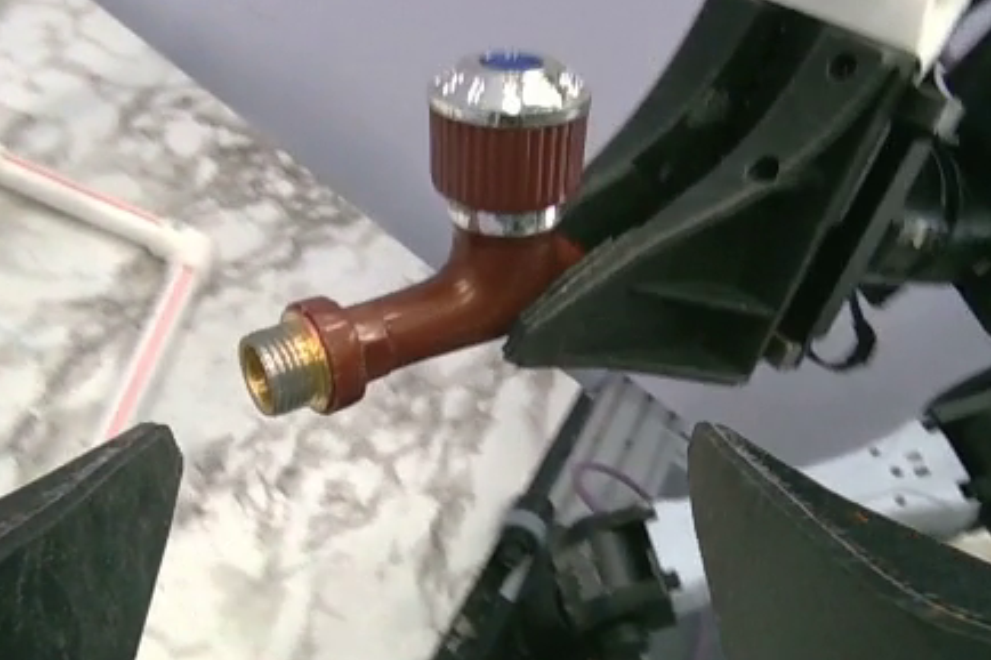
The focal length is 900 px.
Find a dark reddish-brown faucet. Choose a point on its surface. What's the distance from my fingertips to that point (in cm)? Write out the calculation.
Where the fingertips would meet: at (432, 444), depth ≈ 14.9 cm
Dark reddish-brown faucet: at (508, 113), depth ≈ 19.4 cm
Ahead = object depth − fingertip depth = 19.4 − 14.9 = 4.5 cm
Right of the fingertips ≈ 1.4 cm
Down from the fingertips ≈ -6.6 cm
Total distance = √(ahead² + right² + down²) = √(4.5² + 1.4² + (-6.6)²) = 8.1 cm
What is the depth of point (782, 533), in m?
0.103
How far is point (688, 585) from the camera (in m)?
0.553
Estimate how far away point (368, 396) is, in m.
0.734
